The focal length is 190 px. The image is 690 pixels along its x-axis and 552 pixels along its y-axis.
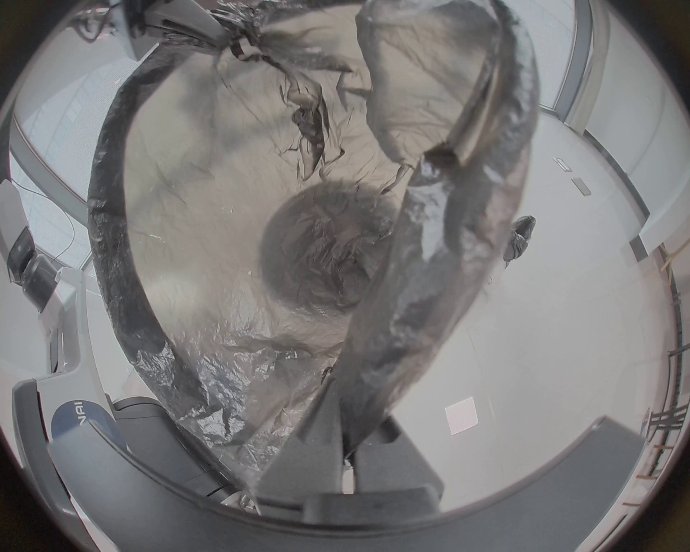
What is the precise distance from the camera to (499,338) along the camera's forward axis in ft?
1.185

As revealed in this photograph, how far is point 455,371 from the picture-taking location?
1.166 ft

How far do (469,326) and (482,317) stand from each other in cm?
4.4

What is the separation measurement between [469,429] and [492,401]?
8.3cm

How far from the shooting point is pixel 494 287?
15.16 inches

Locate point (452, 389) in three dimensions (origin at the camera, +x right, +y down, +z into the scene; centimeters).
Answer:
(24.2, 25.4, 34.1)

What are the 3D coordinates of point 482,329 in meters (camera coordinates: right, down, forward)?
(0.333, 0.129, 0.378)

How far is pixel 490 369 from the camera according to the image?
33.9 cm

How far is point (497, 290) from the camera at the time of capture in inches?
15.98

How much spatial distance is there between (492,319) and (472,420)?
0.805ft

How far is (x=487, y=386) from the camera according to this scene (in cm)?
32.6

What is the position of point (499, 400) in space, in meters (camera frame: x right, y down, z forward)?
(0.364, 0.292, 0.306)

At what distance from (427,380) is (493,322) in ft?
0.724

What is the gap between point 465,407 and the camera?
1.045 ft

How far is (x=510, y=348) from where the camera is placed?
0.346 metres

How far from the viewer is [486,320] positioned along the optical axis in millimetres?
384
